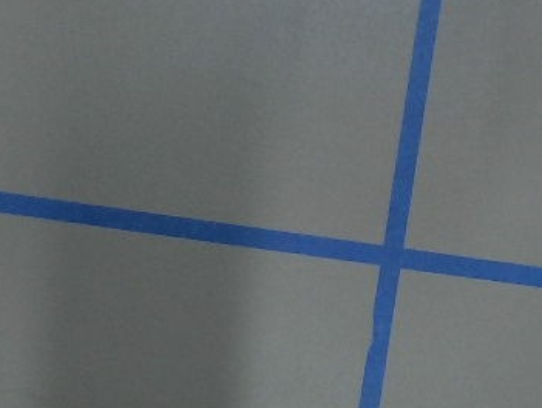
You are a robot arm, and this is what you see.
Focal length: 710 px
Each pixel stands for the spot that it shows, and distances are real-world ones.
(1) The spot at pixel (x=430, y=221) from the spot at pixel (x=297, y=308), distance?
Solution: 7.8 cm
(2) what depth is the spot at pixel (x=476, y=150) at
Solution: 34.3 cm
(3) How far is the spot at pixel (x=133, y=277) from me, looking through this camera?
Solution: 35.3 cm
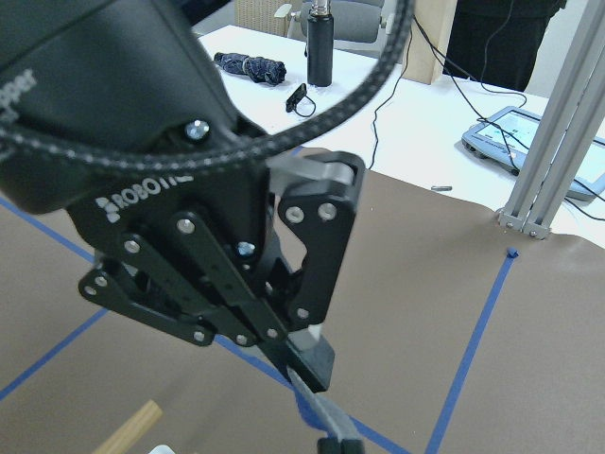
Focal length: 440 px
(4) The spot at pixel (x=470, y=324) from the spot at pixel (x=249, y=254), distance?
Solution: 44.1 cm
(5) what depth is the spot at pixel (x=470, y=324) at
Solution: 52.6 cm
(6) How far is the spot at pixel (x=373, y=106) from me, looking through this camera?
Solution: 115.3 cm
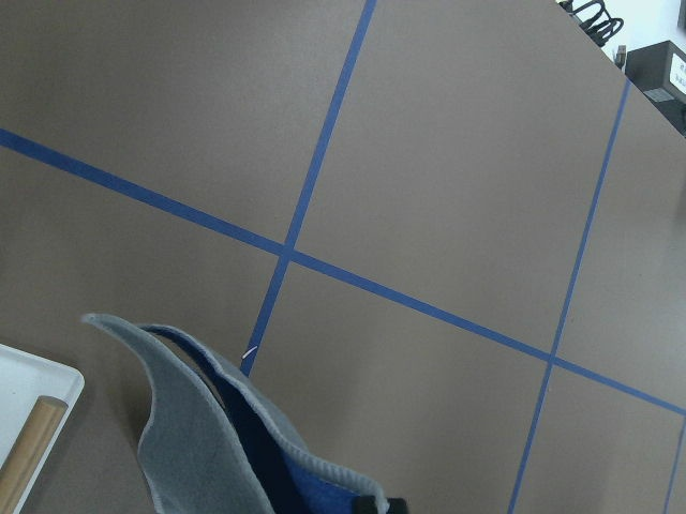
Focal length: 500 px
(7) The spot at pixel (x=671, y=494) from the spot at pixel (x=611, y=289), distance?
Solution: 41.4 cm
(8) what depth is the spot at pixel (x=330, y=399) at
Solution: 45.8 cm
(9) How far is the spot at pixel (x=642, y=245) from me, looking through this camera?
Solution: 72.9 cm
